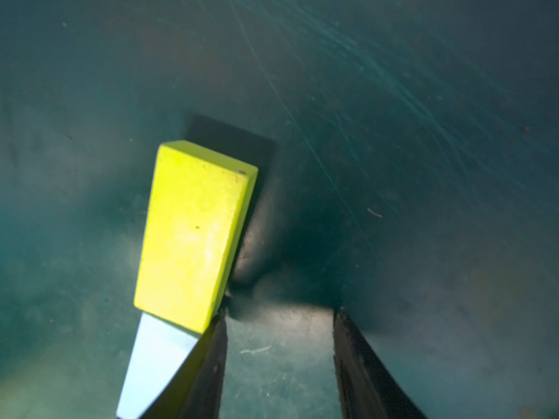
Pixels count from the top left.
Question: Which is the far one, the surface at (464, 264) or the surface at (70, 351)?
Answer: The surface at (70, 351)

Question: What distance separates the surface at (186, 374) from the camera?
Answer: Approximately 67 millimetres

Question: Range to the surface at (362, 24)?
Answer: Approximately 66 millimetres

Question: What's the spatial distance between the surface at (362, 24) and the surface at (70, 351)?
Answer: Approximately 184 millimetres

Question: How far from the camera would you say the surface at (419, 100) is?
Answer: Approximately 70 millimetres

Question: How far into the scene is the surface at (178, 380), counting from the camera?
Answer: Approximately 65 millimetres

